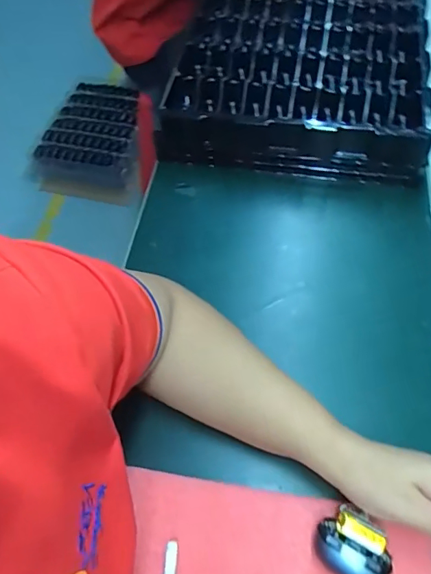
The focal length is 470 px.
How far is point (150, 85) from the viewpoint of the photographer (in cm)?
100.5

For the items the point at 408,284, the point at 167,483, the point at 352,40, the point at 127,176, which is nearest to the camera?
the point at 167,483

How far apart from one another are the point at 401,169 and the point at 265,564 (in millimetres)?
445

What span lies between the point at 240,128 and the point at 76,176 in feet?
3.896

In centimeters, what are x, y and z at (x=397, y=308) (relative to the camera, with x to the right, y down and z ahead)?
(19.0, 2.2, 48.8)

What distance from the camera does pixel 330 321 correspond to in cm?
48.9

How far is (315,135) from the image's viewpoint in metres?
0.554

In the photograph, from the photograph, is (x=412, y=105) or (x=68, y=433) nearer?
(x=68, y=433)

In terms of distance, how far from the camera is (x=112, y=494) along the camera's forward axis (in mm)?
290

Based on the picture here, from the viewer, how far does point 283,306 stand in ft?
1.627

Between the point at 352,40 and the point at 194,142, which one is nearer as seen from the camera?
the point at 194,142

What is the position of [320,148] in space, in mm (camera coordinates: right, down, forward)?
(126, -167, 565)

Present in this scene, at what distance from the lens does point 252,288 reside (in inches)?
19.97

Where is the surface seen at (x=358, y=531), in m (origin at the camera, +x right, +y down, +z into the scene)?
(0.107, 0.183, 0.349)

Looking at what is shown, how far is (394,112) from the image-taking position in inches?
23.17

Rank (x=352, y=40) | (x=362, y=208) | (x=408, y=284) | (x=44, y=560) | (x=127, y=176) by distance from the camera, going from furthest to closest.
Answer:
(x=127, y=176) → (x=352, y=40) → (x=362, y=208) → (x=408, y=284) → (x=44, y=560)

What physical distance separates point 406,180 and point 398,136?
60 mm

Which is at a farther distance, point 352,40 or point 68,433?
point 352,40

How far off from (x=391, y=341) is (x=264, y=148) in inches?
10.83

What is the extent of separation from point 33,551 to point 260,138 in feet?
1.577

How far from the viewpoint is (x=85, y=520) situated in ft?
0.852

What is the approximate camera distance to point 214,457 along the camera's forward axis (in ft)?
1.346

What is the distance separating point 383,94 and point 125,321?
49.9cm
